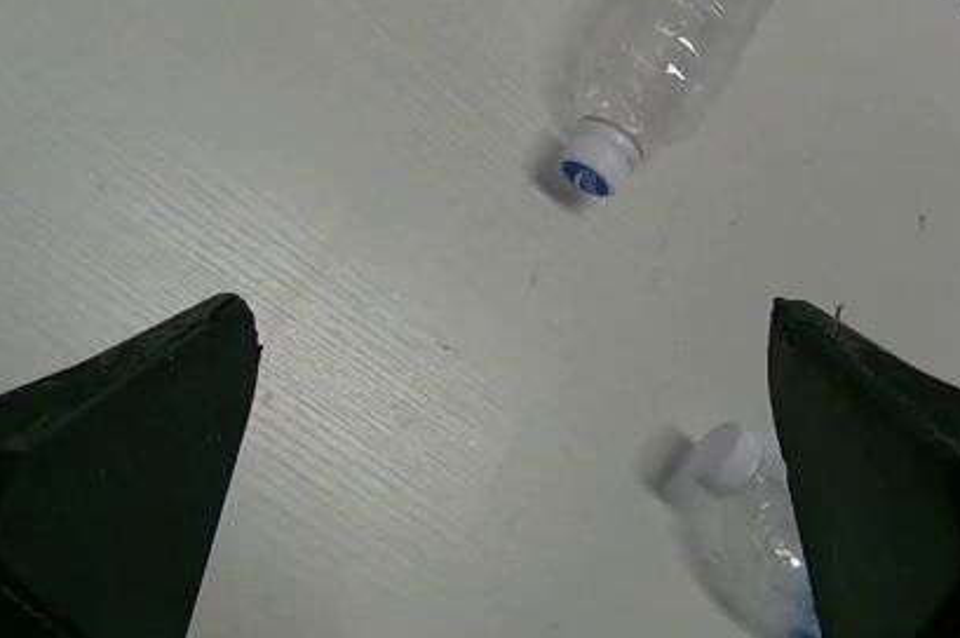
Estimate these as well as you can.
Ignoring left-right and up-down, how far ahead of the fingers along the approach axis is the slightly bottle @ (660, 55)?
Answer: Around 27.4 cm.
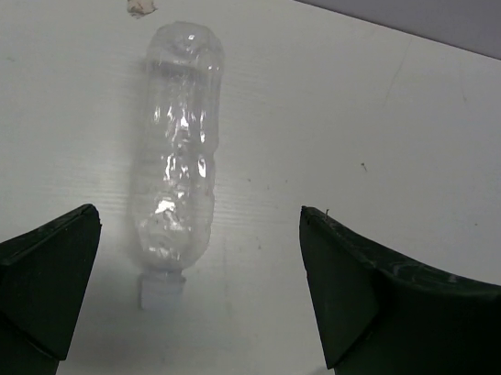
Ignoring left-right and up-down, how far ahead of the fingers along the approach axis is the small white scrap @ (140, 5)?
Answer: Around 24.3 cm.
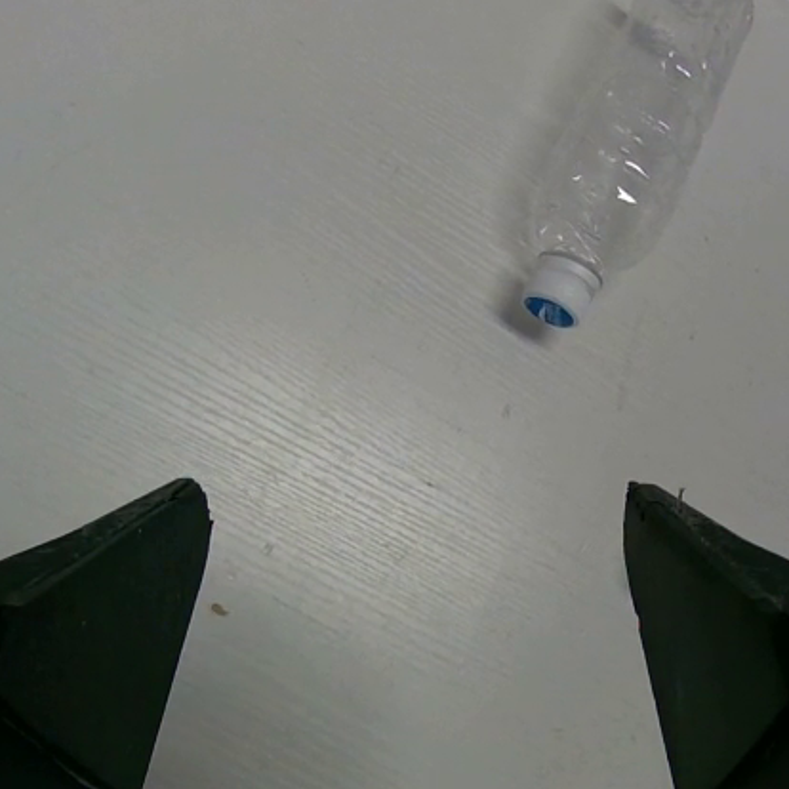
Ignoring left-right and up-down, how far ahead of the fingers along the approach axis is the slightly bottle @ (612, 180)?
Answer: Around 24.1 cm.
